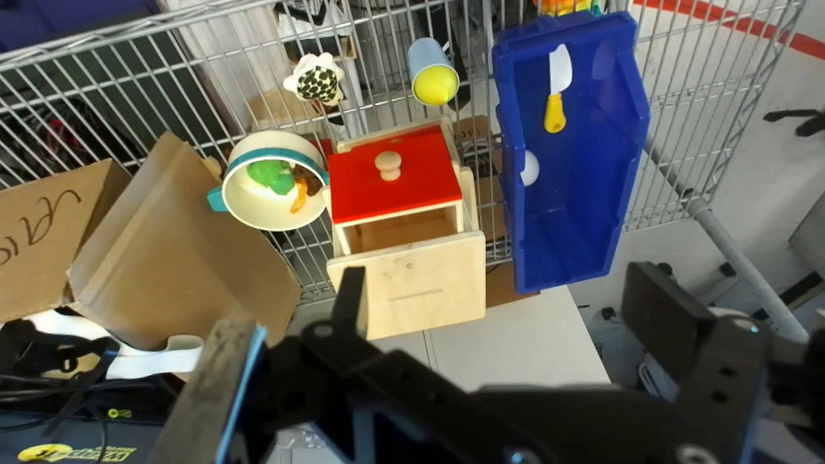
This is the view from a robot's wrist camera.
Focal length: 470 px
The estimated width of the yellow-topped cup at <434, 76> is four centimetres.
Comparing how far the yellow-topped cup at <434, 76> and the blue plastic bin at <565, 211> are from the camera, the farther is the blue plastic bin.
